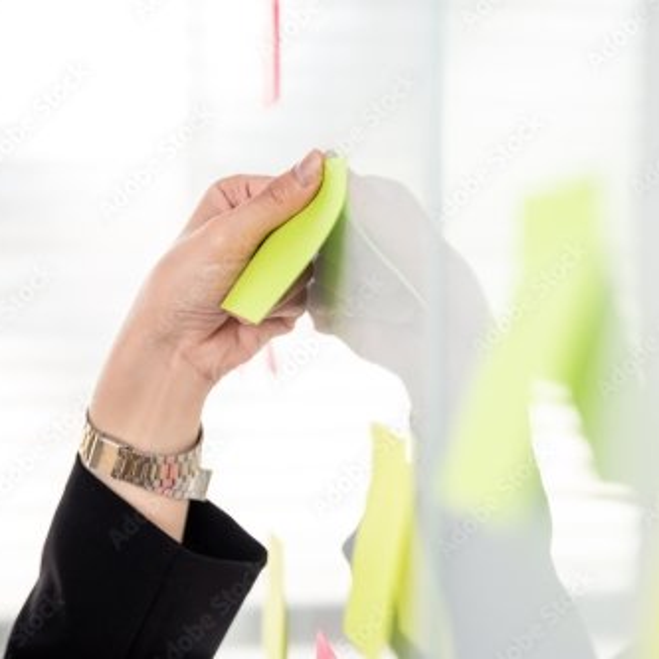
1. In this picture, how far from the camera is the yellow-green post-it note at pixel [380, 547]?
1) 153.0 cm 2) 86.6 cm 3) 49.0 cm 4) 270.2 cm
2) 86.6 cm
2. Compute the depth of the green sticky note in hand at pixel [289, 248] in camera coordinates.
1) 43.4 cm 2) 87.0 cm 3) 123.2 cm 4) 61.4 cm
2) 87.0 cm
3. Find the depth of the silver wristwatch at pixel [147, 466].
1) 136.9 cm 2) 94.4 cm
2) 94.4 cm
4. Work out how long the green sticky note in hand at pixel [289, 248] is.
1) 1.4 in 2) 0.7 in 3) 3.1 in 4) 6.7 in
3) 3.1 in
